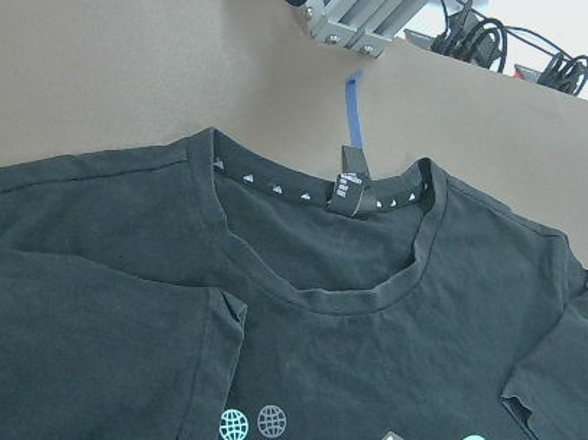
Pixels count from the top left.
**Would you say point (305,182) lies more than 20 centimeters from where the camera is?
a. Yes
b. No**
a. Yes

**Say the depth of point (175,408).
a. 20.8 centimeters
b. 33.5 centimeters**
b. 33.5 centimeters

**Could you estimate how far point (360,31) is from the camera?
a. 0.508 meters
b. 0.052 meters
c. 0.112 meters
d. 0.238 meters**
a. 0.508 meters

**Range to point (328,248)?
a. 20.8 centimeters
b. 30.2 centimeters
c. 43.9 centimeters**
c. 43.9 centimeters

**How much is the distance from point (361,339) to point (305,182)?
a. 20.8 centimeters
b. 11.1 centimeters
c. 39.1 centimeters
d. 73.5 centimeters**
b. 11.1 centimeters

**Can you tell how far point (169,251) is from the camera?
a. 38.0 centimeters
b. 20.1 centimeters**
a. 38.0 centimeters

